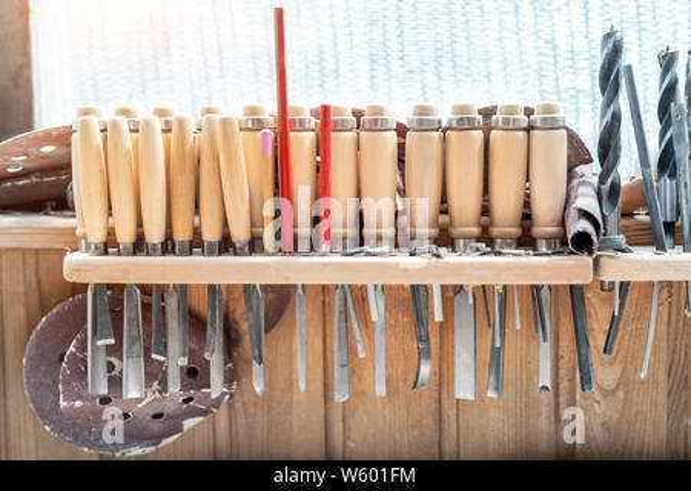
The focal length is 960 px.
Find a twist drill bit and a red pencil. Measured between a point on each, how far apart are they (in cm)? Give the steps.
Twist drill bit: pixel (610, 135), depth ≈ 79.7 cm
Red pencil: pixel (283, 134), depth ≈ 79.4 cm
Difference across the image ≈ 27.2 cm
Depth difference = 79.7 − 79.4 = 0.3 cm
Total distance = √(difference across the image² + depth difference²) = √(27.2² + 0.3²) = 27.2 cm
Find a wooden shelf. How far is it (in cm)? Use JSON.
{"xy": [326, 267], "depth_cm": 78.7}
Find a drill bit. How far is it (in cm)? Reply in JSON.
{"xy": [667, 143], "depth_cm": 82.8}
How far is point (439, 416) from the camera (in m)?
0.950
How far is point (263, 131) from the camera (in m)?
0.803
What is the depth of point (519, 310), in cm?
92.7
